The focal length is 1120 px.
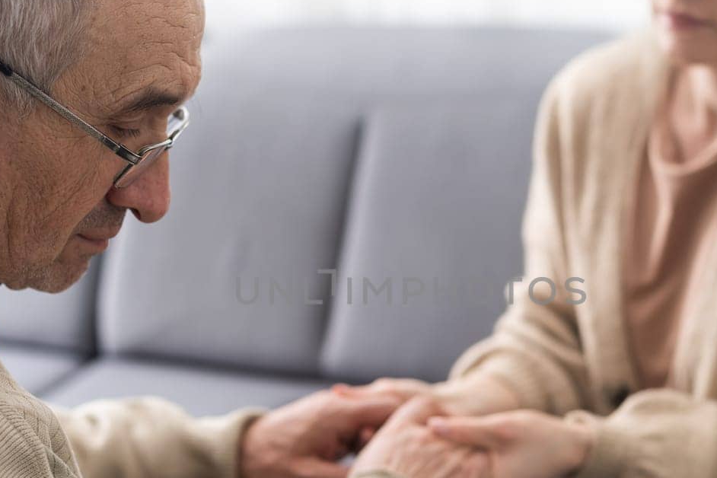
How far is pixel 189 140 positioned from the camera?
2228 mm

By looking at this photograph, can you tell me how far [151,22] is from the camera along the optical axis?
33.9 inches

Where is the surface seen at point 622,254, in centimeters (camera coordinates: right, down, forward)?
(34, 2, 143)

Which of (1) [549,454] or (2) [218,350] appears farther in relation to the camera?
(2) [218,350]

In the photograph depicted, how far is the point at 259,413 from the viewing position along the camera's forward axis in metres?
1.41

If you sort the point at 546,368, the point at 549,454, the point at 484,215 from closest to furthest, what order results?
the point at 549,454 → the point at 546,368 → the point at 484,215

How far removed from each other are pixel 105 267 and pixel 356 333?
0.58 meters

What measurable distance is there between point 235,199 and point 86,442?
948 millimetres

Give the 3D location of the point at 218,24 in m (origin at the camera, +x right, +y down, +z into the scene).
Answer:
(-0.35, -0.54, 2.86)

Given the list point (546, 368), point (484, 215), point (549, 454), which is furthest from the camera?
point (484, 215)

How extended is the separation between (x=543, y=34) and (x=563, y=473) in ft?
3.83

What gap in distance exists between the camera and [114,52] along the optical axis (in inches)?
33.6

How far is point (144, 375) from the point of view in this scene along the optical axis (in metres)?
2.23

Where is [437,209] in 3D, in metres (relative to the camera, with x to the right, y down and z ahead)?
(0.14, -0.05, 2.05)

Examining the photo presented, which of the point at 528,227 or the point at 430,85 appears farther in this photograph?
the point at 430,85

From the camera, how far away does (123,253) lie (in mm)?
2262

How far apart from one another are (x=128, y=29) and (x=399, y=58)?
1.43 meters

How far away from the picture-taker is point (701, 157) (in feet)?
4.55

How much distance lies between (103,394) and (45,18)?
142cm

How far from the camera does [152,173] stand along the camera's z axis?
0.97 m

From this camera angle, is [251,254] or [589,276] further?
[251,254]

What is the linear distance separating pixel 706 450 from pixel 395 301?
0.90 metres

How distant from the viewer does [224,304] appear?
2.18 m
